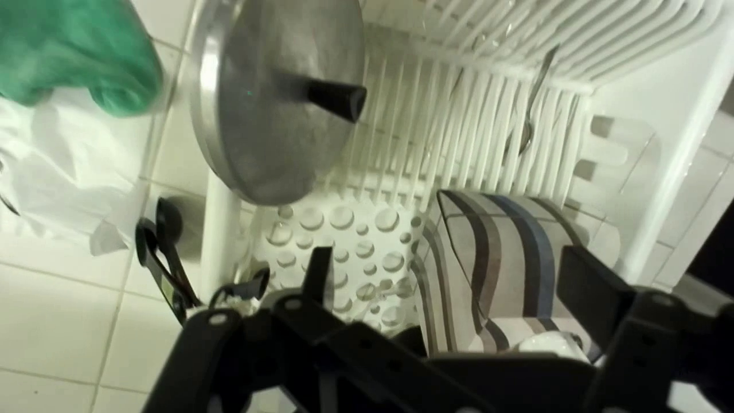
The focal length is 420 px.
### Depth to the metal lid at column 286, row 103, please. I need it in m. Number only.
0.236

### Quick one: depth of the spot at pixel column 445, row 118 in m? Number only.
0.395

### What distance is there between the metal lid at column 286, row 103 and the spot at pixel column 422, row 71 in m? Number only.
0.182

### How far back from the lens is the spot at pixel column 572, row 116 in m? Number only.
0.428

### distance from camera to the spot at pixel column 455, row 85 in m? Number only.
0.389

